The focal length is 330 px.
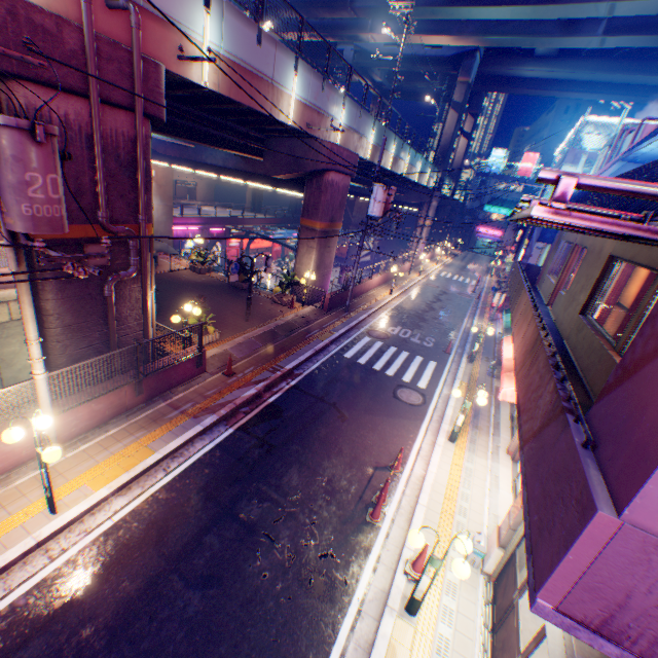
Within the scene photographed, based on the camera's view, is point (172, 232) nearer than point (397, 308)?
No

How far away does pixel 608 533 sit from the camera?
7.74 ft

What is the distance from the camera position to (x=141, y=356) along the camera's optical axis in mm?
11320

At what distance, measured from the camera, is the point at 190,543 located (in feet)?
22.8

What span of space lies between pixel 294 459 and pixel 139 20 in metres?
11.7

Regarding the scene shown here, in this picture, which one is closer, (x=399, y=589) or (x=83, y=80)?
(x=399, y=589)

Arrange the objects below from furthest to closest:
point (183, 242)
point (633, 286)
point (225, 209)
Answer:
1. point (225, 209)
2. point (183, 242)
3. point (633, 286)

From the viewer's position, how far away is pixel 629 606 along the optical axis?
242 cm

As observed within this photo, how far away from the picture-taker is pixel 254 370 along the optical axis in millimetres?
13047

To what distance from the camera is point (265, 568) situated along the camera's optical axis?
680 cm

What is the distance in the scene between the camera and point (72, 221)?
8.12 m

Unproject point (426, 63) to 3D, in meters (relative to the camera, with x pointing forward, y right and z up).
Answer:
(42.03, 12.41, 33.95)

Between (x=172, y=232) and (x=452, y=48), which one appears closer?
(x=172, y=232)

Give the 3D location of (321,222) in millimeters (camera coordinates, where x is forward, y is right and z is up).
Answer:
(19406, -455, 6277)

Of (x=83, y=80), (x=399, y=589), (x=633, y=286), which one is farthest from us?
(x=633, y=286)

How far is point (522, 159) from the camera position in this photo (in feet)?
219

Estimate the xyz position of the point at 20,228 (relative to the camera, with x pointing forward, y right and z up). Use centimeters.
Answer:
(515, -483, 157)

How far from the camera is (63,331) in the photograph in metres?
8.85

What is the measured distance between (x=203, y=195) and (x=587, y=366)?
68.1 metres

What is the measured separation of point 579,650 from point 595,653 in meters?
0.17

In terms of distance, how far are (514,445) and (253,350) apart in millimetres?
10525

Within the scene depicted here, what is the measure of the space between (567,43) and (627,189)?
142ft

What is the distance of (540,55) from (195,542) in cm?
5564
